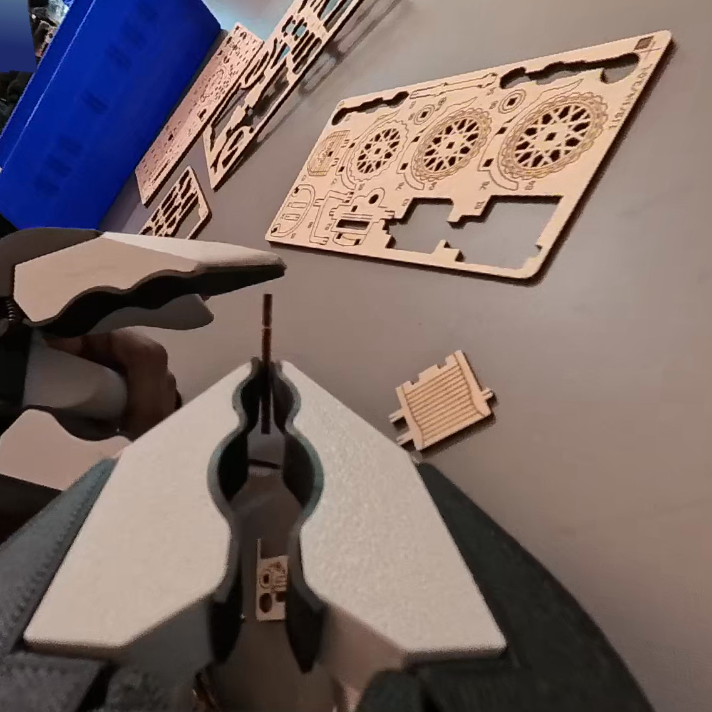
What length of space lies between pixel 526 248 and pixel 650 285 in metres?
0.043

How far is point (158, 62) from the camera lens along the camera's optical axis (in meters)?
0.492

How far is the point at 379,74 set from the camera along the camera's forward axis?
11.86 inches

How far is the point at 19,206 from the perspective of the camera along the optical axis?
18.57 inches

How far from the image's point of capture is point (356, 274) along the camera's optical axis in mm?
240

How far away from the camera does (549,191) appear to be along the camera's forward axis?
0.638 feet

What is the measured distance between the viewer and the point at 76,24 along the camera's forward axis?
0.597 metres

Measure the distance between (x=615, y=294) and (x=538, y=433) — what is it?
4.7 centimetres

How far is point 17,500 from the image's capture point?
0.493 feet

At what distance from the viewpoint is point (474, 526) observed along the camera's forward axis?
0.083m

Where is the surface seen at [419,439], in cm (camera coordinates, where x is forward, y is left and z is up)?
(17.9, -2.0, -3.0)

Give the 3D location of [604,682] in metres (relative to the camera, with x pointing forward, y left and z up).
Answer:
(0.062, -0.029, -0.039)

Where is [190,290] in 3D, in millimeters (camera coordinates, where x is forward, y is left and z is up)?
(160, 54, 20)

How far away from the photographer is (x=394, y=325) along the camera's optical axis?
213 millimetres
